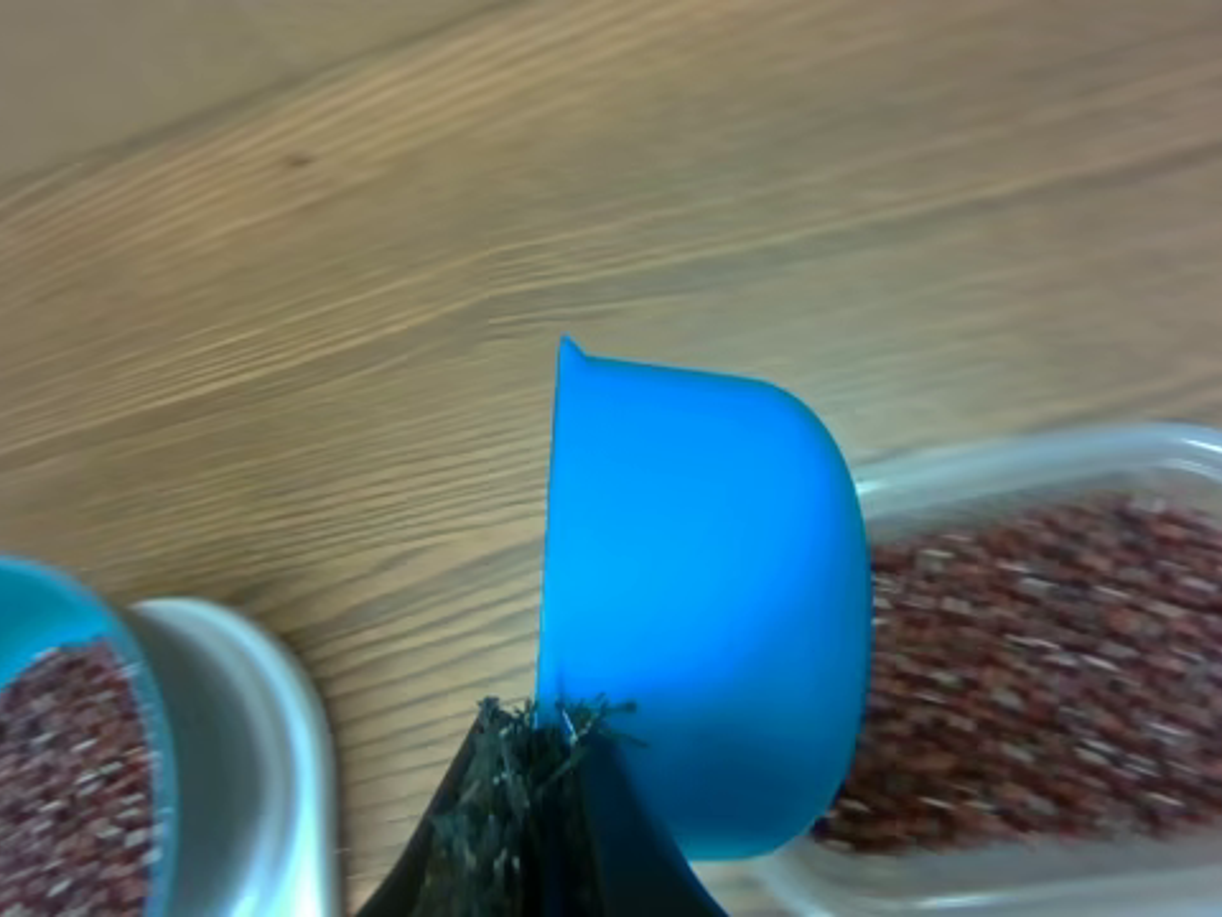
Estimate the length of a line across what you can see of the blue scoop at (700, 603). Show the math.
Actual size ≈ 4.4 cm
Edge pixels: (542, 594), (870, 614)
Size in pixels = √((870 - 542)² + (614 - 594)²) = 329 px
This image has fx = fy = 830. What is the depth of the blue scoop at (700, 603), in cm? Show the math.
Distance from the camera = focal length × actual size / size in pixels = 830 × 4.4 / 329 = 11.1 cm
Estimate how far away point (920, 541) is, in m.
0.25
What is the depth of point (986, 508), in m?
0.24
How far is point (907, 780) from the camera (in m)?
0.23
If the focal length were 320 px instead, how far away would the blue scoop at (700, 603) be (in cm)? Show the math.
Distance from the camera = focal length × actual size / size in pixels = 320 × 4.4 / 329 = 4.3 cm
